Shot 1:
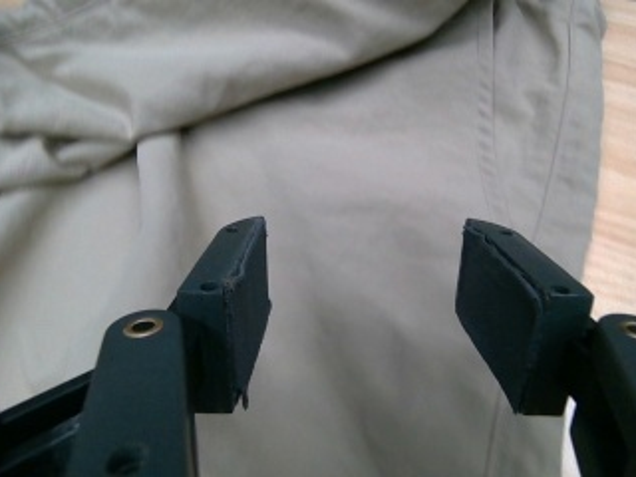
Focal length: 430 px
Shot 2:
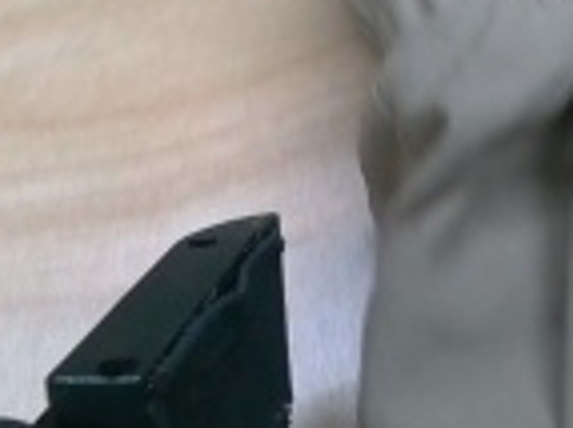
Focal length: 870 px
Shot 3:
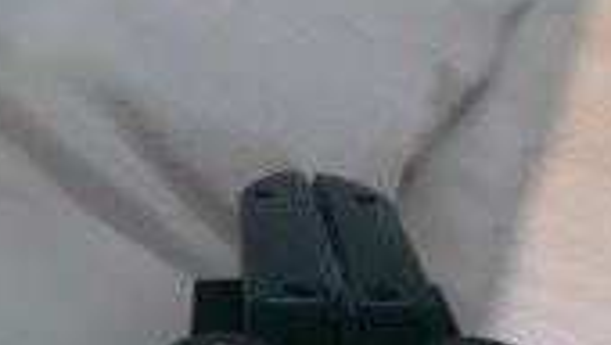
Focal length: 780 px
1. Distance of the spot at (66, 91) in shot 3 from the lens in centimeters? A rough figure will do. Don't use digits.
sixteen centimetres
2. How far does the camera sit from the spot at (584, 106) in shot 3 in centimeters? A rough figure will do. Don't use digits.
seventeen centimetres
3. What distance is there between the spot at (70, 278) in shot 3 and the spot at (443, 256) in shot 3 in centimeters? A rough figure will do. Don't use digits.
seven centimetres
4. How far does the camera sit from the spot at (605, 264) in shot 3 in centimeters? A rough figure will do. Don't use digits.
fifteen centimetres
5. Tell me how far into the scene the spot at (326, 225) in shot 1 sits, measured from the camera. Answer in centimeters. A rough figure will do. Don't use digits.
fifteen centimetres
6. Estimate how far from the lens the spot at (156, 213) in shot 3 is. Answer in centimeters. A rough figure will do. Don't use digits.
fourteen centimetres
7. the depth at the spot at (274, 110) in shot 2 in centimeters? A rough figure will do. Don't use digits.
fourteen centimetres
